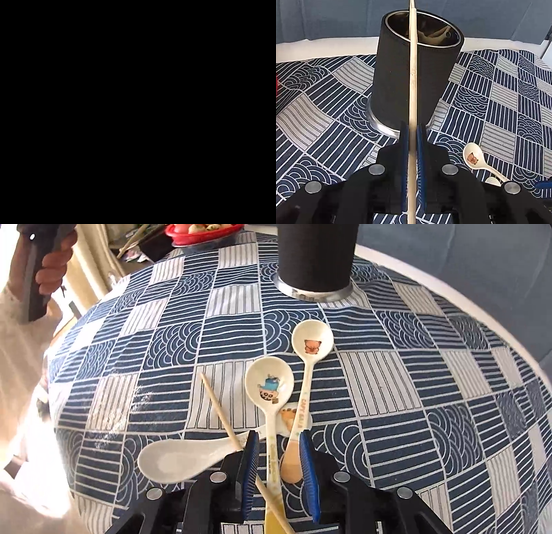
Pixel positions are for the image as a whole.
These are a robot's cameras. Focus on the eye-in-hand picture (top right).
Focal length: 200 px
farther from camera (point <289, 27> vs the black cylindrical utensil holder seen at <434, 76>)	Point <289, 27>
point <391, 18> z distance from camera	24.3 cm
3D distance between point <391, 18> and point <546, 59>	93.6 cm
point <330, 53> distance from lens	41.2 cm
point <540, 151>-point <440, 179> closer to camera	Point <440, 179>
